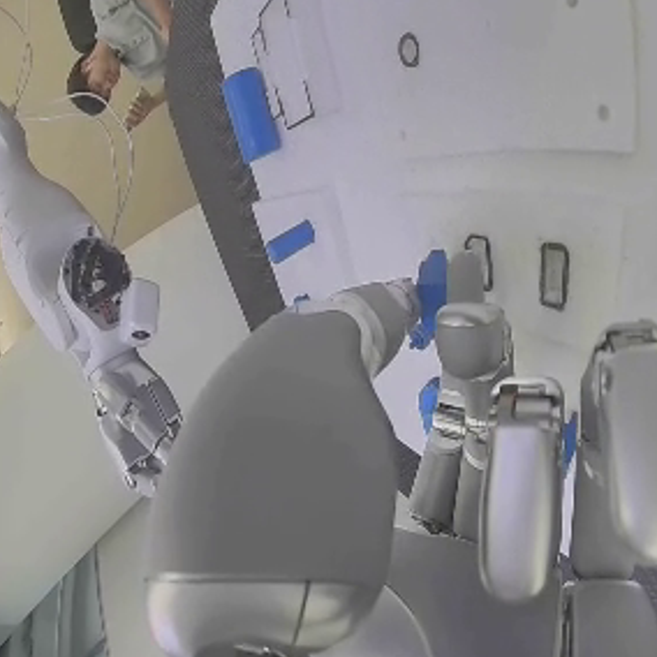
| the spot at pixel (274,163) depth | 27 cm |
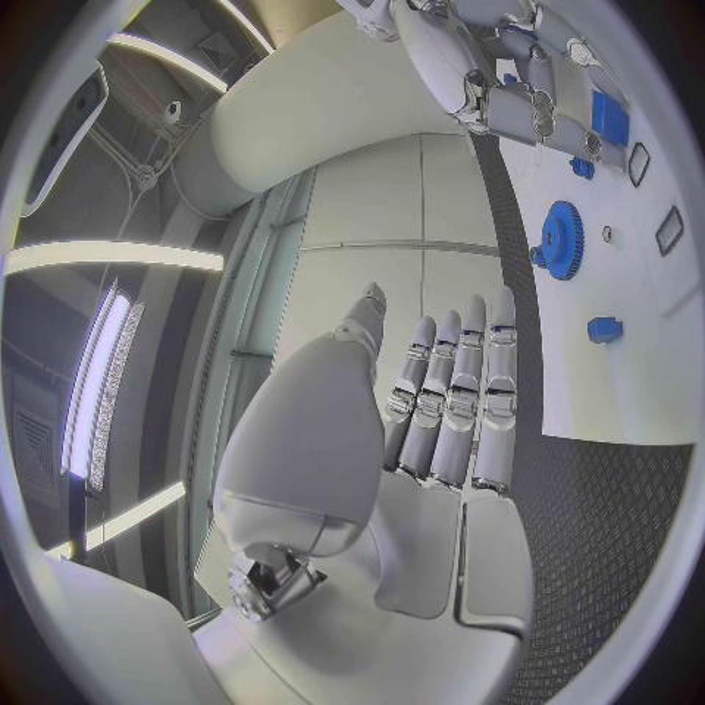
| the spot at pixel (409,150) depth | 120 cm |
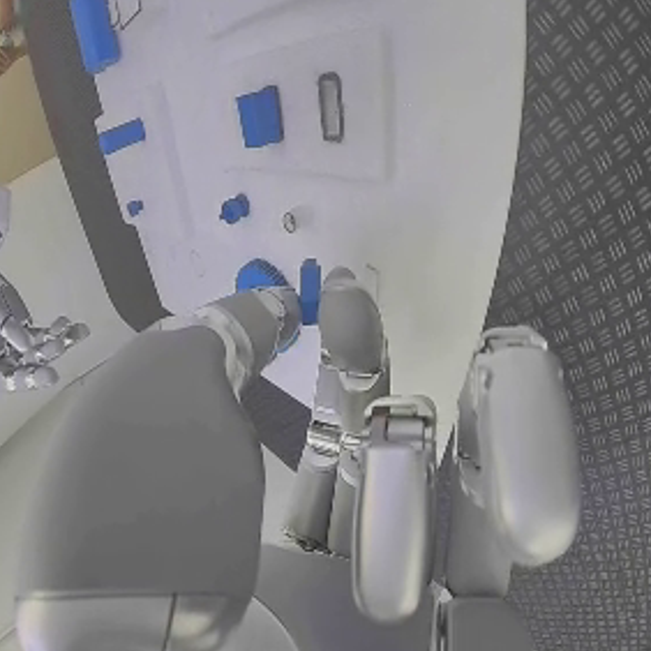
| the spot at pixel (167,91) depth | 19 cm |
